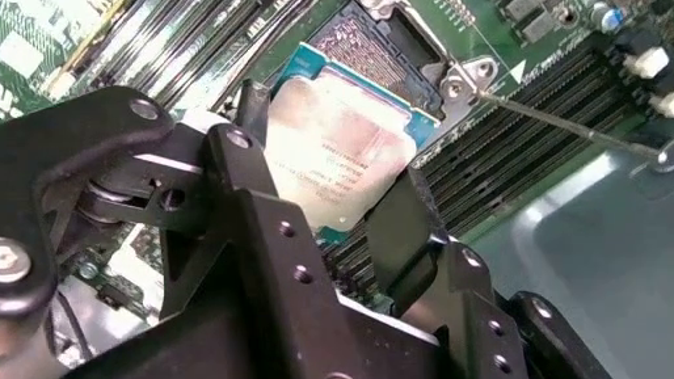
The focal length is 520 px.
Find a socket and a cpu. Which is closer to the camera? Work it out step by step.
Socket: at (375, 39), depth ≈ 18.3 cm
Cpu: at (336, 146), depth ≈ 14.8 cm
Depths: 14.8 < 18.3
Closer to the camera: cpu
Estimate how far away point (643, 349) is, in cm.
15.7
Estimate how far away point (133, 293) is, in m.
0.247
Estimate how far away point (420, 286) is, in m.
0.124
